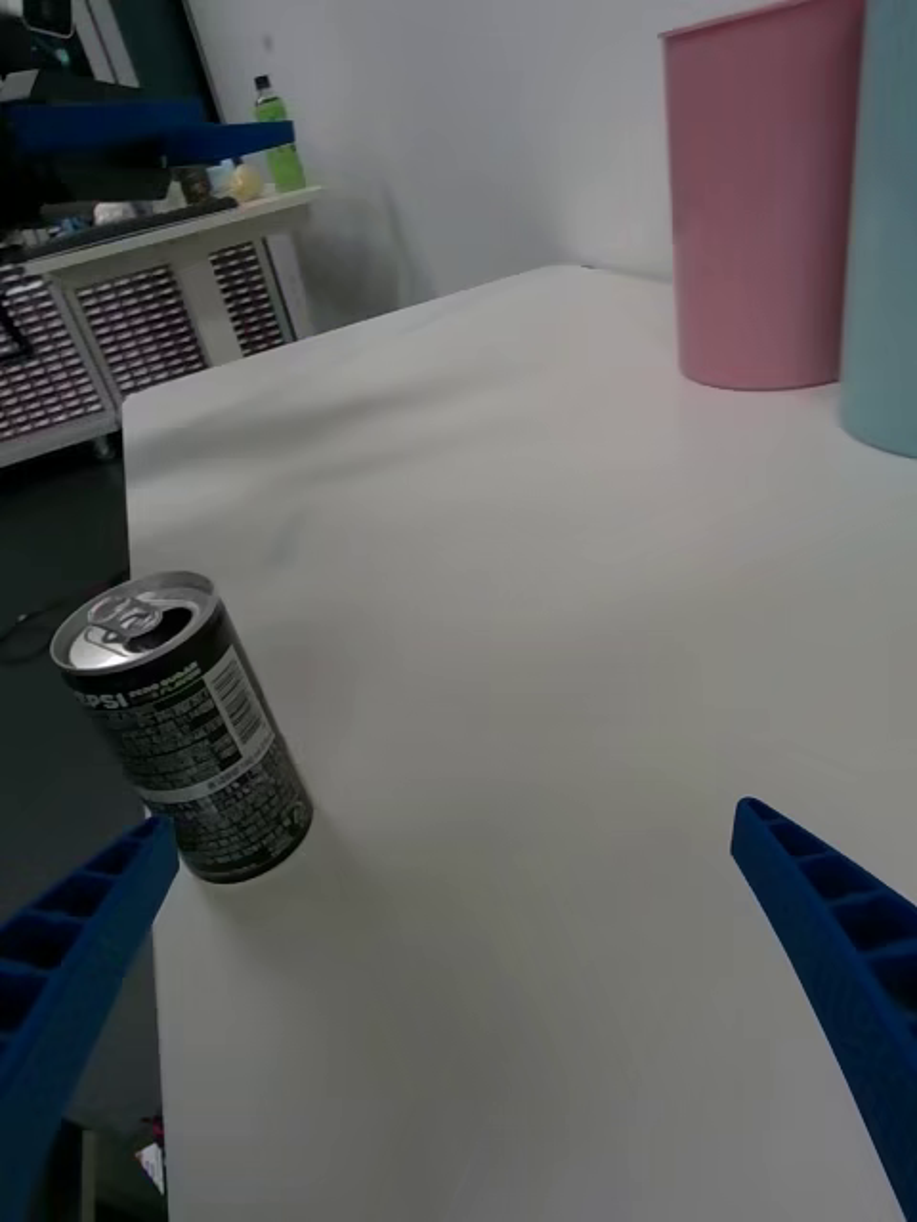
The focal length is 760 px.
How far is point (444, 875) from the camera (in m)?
0.256
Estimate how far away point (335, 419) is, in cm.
67.5
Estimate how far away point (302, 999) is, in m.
0.229
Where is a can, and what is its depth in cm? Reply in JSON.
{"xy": [172, 684], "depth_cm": 21.9}
